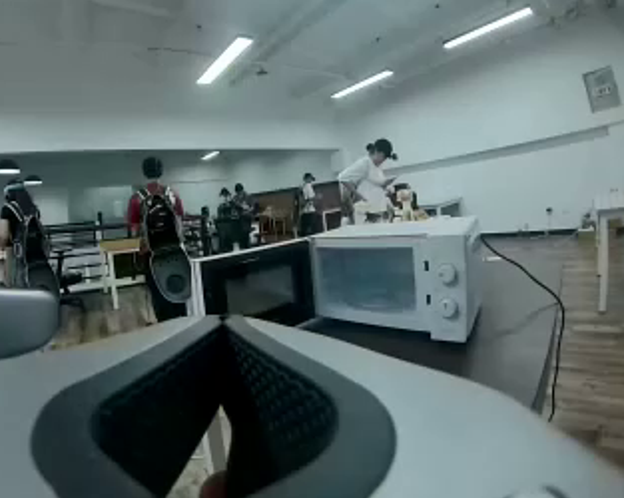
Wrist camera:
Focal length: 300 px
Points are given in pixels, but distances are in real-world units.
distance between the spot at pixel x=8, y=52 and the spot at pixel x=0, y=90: 0.63 m
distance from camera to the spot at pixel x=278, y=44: 3.89 m
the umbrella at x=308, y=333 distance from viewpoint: not in this picture
